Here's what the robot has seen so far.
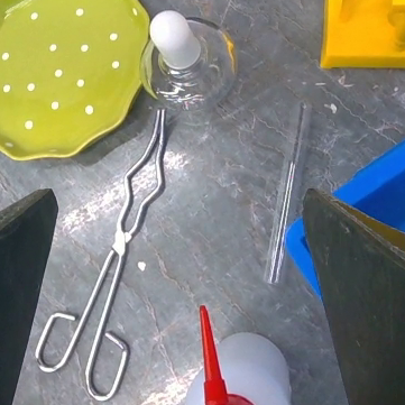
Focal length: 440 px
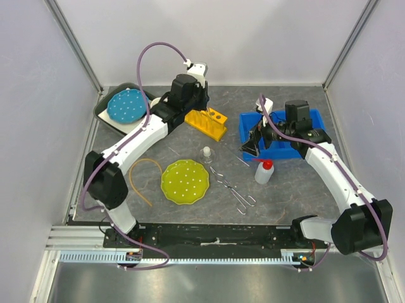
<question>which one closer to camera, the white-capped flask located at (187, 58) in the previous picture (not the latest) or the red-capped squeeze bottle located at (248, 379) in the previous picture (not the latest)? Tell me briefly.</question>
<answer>The red-capped squeeze bottle is closer to the camera.</answer>
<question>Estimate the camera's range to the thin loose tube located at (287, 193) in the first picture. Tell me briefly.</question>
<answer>I'd say 35.0 cm.</answer>
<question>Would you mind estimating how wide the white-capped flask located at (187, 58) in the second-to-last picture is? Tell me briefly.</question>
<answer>It's about 7.4 cm across.</answer>
